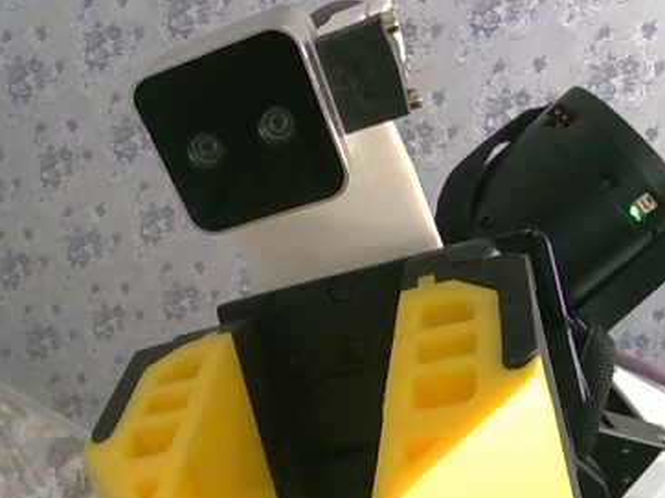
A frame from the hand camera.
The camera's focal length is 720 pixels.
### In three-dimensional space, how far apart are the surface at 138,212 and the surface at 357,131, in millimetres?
~588 mm

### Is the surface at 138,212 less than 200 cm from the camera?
yes

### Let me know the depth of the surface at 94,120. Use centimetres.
~70 cm

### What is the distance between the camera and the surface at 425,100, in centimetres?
~67 cm

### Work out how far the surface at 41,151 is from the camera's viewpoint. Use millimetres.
~713 mm

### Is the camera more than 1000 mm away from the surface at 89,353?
no

